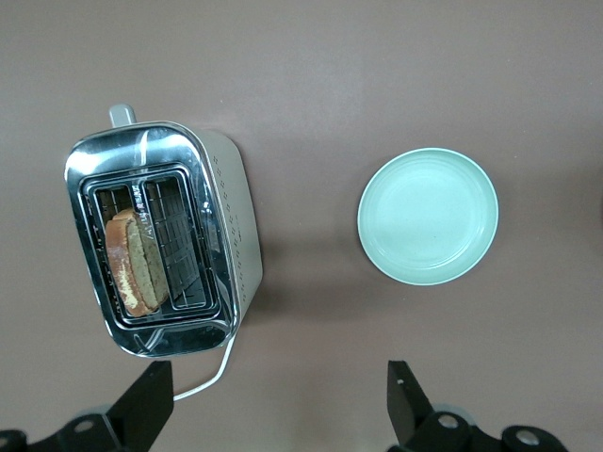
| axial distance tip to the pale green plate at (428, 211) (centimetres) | 37.5 |
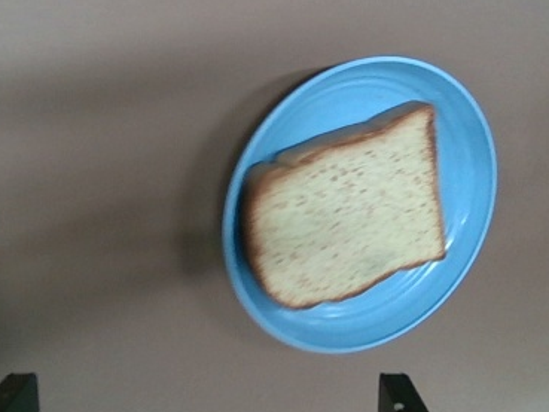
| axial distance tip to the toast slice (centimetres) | 19.9 |
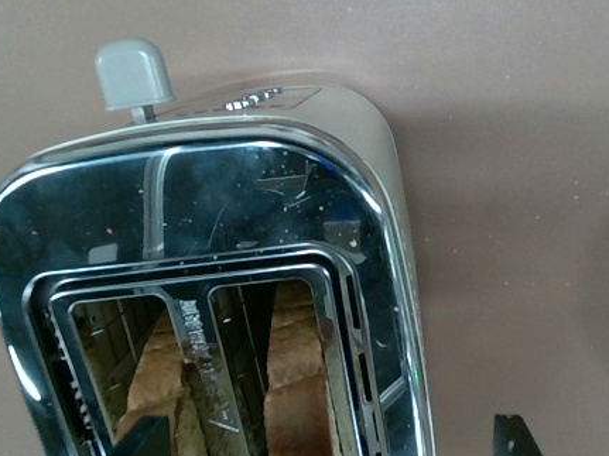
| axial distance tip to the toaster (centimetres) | 1.9 |
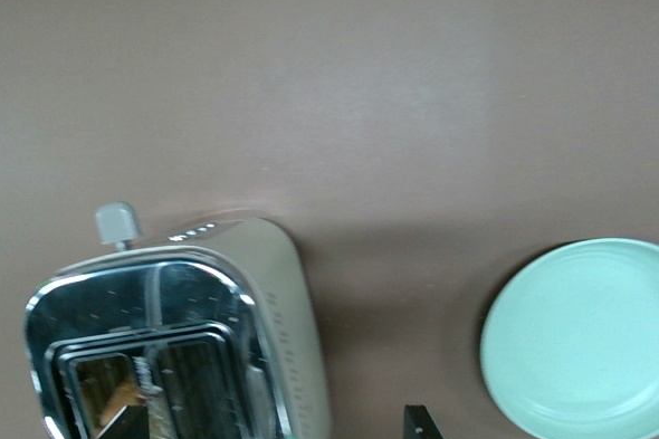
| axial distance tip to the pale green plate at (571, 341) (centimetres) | 23.1 |
